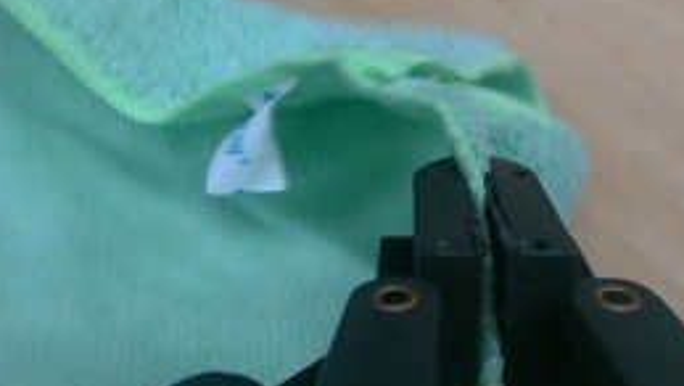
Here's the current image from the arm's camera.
At what distance from the camera does the cloth at (62, 252) appear? 182 mm
Who's farther from the camera here, the point at (666, 339) or the point at (149, 313)? the point at (149, 313)
From where this photo was taken, how far away is the point at (349, 218)? 172 mm
Which is more close to camera, the point at (246, 289) or the point at (598, 384)? the point at (598, 384)
